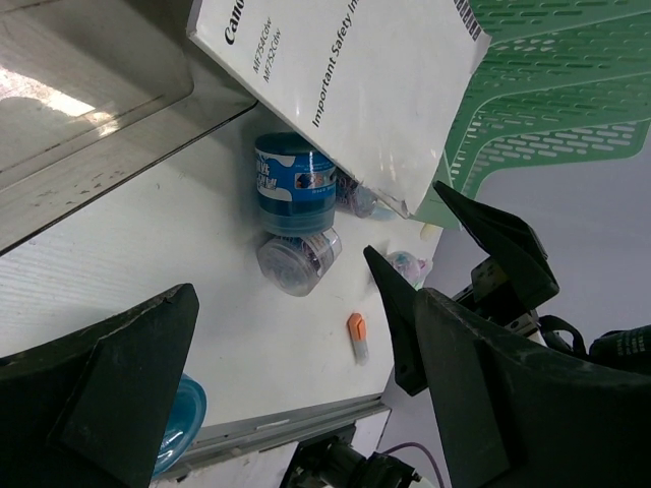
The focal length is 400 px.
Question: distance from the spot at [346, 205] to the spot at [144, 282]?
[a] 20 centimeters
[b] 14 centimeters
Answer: a

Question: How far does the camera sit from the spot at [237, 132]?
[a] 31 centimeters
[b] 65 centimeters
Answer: a

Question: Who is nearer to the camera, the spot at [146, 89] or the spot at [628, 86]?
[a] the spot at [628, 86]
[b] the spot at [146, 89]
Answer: b

